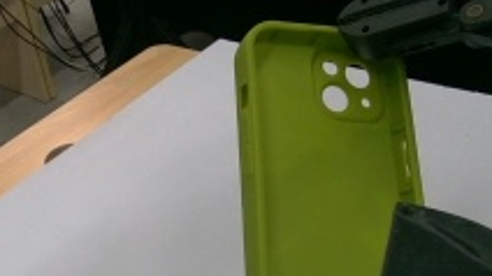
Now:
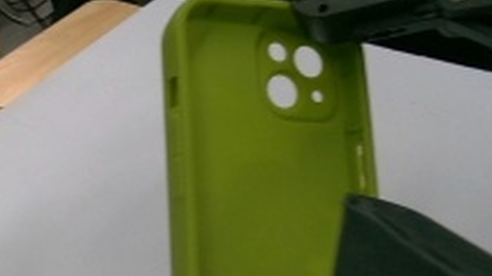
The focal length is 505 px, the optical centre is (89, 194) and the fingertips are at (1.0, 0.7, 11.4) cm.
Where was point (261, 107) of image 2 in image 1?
[317, 110]
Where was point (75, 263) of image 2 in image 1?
out of view
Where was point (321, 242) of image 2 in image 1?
[372, 218]
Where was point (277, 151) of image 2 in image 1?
[332, 144]
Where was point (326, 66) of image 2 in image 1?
[372, 79]
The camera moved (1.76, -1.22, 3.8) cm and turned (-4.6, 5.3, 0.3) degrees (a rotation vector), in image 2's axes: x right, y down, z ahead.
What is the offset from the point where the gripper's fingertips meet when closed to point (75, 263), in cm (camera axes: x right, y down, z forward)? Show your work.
Match in image 1: out of view, so can't triangulate
Depth by eye ≈ 33.2 cm
Right of the camera = (x - centre x) · depth / focal length = (75 - 89) · 33.2 / 505 = -0.9 cm
Down from the camera = (y - centre y) · depth / focal length = (263 - 194) · 33.2 / 505 = 4.5 cm
Offset = (right, down, depth) - fingertips = (-0.9, 4.5, 33.2) - (1.0, 0.7, 11.4) = (-1.9, 3.8, 21.8) cm
Would the fingertips close on that exact spot? no
